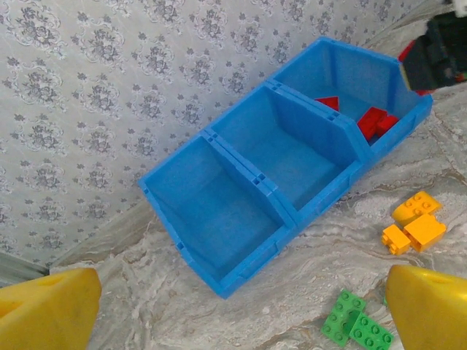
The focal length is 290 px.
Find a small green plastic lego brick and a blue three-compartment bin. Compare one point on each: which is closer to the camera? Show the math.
Small green plastic lego brick: pixel (349, 302), depth ≈ 37.3 cm
Blue three-compartment bin: pixel (232, 196), depth ≈ 55.4 cm
Depths: 37.3 < 55.4
Closer: small green plastic lego brick
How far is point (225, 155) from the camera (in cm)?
47.5
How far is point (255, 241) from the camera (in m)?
0.486
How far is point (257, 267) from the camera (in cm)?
42.7
